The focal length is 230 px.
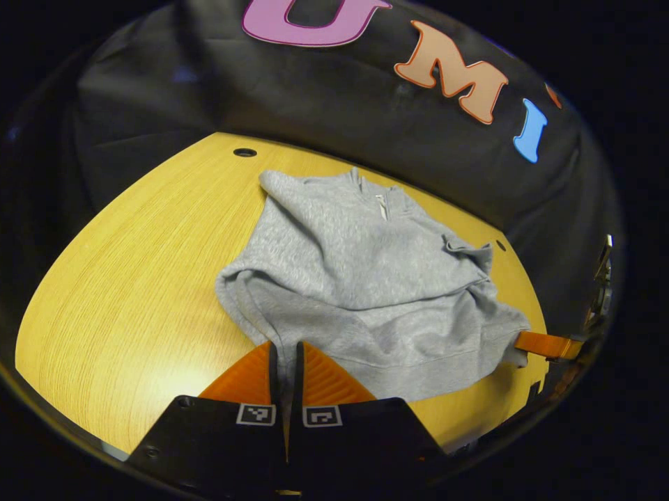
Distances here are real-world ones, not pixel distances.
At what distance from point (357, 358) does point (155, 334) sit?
7.17 inches

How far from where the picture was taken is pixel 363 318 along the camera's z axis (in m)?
0.22

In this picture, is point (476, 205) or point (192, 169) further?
point (476, 205)

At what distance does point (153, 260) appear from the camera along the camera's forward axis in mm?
182

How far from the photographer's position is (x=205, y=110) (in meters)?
0.37

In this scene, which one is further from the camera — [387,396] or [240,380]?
[387,396]

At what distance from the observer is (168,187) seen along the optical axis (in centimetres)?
26.7

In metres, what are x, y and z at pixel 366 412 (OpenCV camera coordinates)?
(0.016, 0.069, 0.064)

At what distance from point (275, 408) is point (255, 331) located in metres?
0.11

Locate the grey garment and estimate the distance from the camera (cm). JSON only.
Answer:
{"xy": [362, 279], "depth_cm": 23.5}

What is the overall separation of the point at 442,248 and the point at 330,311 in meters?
0.25

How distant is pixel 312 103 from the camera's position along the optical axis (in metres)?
0.39

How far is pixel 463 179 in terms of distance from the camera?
1.741ft

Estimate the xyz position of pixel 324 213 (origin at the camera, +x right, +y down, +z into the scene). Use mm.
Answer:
(-11, -47, 247)

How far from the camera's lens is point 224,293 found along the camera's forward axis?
0.18 meters

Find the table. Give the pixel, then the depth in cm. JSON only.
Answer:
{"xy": [139, 279], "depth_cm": 16.1}

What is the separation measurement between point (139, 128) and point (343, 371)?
2.127 feet

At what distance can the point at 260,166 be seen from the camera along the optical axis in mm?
397

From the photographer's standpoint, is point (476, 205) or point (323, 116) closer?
point (323, 116)
